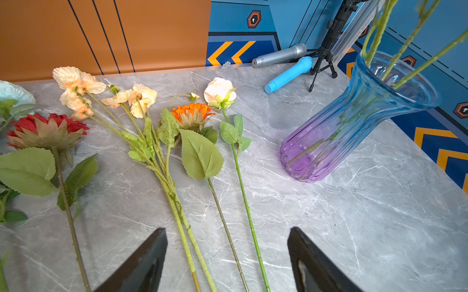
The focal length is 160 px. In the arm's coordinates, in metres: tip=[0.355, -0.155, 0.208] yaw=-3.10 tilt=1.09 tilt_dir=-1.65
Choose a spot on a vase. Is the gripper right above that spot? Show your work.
Vase: pixel (319, 145)
Where the gripper would land: (203, 254)
Offset right in the picture ≈ 0.180 m
Offset up in the picture ≈ 0.145 m
Picture right, in the arm's axes = (cos(yaw), sin(yaw)) = (cos(-3.10), sin(-3.10)) = (-0.999, -0.042)
Picture up, in the arm's axes = (-sin(yaw), cos(yaw)) = (0.042, -0.999)
Move = offset right × picture right + offset up × picture up = 0.180 × (-0.999, -0.042) + 0.145 × (0.042, -0.999) = (-0.174, -0.152) m
New position = tip + move = (0.355, -0.155) + (-0.174, -0.152) = (0.181, -0.307) m
Length of the move = √((-0.174)² + (-0.152)²) = 0.231 m
Lined up (within 0.02 m)? 0.231 ≥ 0.02, so no
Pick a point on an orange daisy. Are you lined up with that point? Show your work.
Orange daisy: pixel (192, 116)
Where the gripper would land: (203, 254)
Offset right in the picture ≈ -0.041 m
Offset up in the picture ≈ 0.197 m
Picture right, in the arm's axes = (cos(yaw), sin(yaw)) = (cos(-3.10), sin(-3.10)) = (-0.999, -0.042)
Picture up, in the arm's axes = (-sin(yaw), cos(yaw)) = (0.042, -0.999)
Move = offset right × picture right + offset up × picture up = -0.041 × (-0.999, -0.042) + 0.197 × (0.042, -0.999) = (0.049, -0.195) m
New position = tip + move = (0.355, -0.155) + (0.049, -0.195) = (0.404, -0.350) m
Length of the move = √(0.049² + (-0.195)²) = 0.201 m
Lined up (within 0.02 m)? 0.201 ≥ 0.02, so no
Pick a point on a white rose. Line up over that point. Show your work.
White rose: pixel (218, 87)
Where the gripper would land: (203, 254)
Offset right in the picture ≈ 0.006 m
Offset up in the picture ≈ 0.302 m
Picture right, in the arm's axes = (cos(yaw), sin(yaw)) = (cos(-3.10), sin(-3.10)) = (-0.999, -0.042)
Picture up, in the arm's axes = (-sin(yaw), cos(yaw)) = (0.042, -0.999)
Move = offset right × picture right + offset up × picture up = 0.006 × (-0.999, -0.042) + 0.302 × (0.042, -0.999) = (0.007, -0.302) m
New position = tip + move = (0.355, -0.155) + (0.007, -0.302) = (0.362, -0.457) m
Length of the move = √(0.007² + (-0.302)²) = 0.302 m
Already lined up (within 0.02 m)? 0.302 ≥ 0.02, so no
